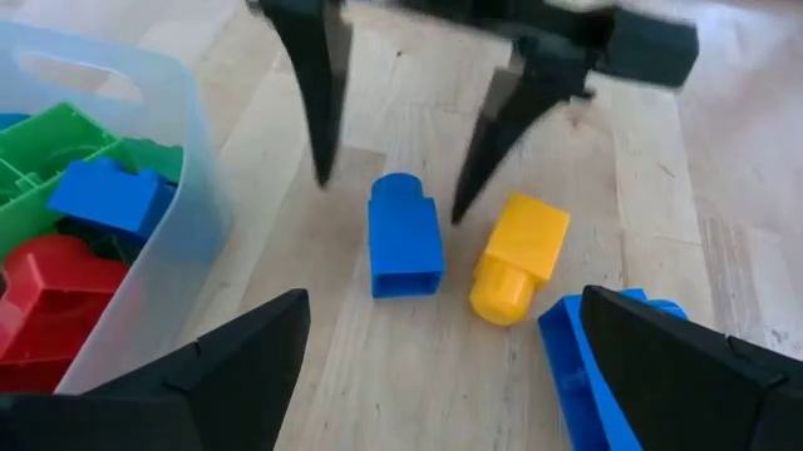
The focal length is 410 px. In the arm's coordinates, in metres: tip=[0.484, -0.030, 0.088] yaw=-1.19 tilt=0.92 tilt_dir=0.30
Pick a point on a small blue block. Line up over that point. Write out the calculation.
Small blue block: pixel (405, 236)
Going straight down, the gripper lands at: (407, 377)
Offset right in the picture ~ -0.004 m
Offset up in the picture ~ 0.057 m
Picture right, in the arm's axes = (cos(yaw), sin(yaw)) = (cos(-1.19), sin(-1.19)) = (0.372, -0.928)
Picture up, in the arm's axes = (-sin(yaw), cos(yaw)) = (0.928, 0.372)
Move = offset right * picture right + offset up * picture up = -0.004 * (0.372, -0.928) + 0.057 * (0.928, 0.372) = (0.051, 0.025) m
Goal = tip + move = (0.484, -0.030) + (0.051, 0.025) = (0.535, -0.005) m
Length of the move = sqrt(0.051**2 + 0.025**2) = 0.057 m
Lined up before moving (within 0.02 m)? 0.057 >= 0.02, so no
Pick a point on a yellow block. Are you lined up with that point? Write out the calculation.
Yellow block: pixel (517, 254)
Going straight down, the gripper lands at: (407, 377)
Offset right in the picture ~ 0.047 m
Offset up in the picture ~ 0.048 m
Picture right, in the arm's axes = (cos(yaw), sin(yaw)) = (cos(-1.19), sin(-1.19)) = (0.372, -0.928)
Picture up, in the arm's axes = (-sin(yaw), cos(yaw)) = (0.928, 0.372)
Move = offset right * picture right + offset up * picture up = 0.047 * (0.372, -0.928) + 0.048 * (0.928, 0.372) = (0.062, -0.026) m
Goal = tip + move = (0.484, -0.030) + (0.062, -0.026) = (0.546, -0.056) m
Length of the move = sqrt(0.062**2 + (-0.026)**2) = 0.067 m
Lined up (within 0.02 m)? 0.067 >= 0.02, so no
